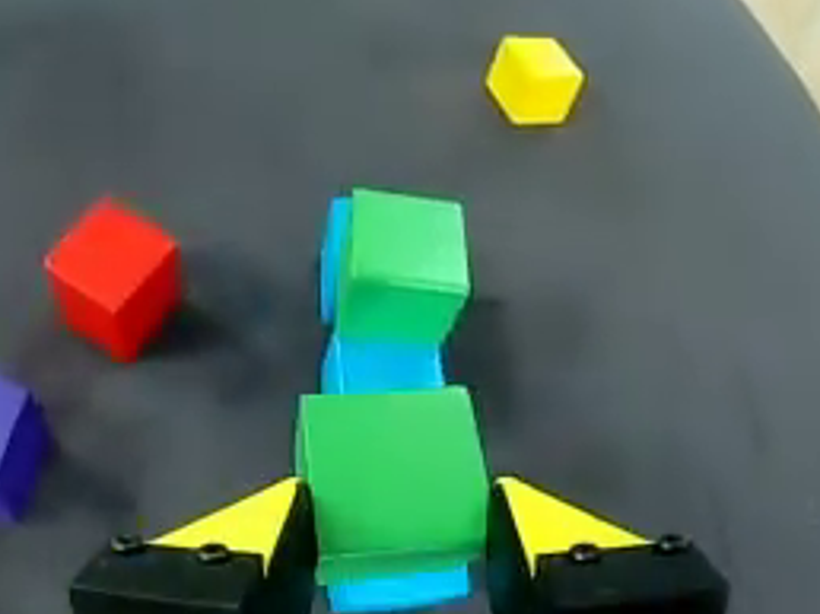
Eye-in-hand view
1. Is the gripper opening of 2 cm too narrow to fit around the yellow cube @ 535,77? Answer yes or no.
Yes
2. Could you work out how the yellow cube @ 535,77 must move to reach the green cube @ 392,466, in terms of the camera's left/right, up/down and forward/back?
Left: 5.5 cm, down: 11.0 cm, back: 18.8 cm
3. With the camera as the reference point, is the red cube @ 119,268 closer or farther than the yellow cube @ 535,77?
Closer
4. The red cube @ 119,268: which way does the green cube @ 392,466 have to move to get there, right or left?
Left
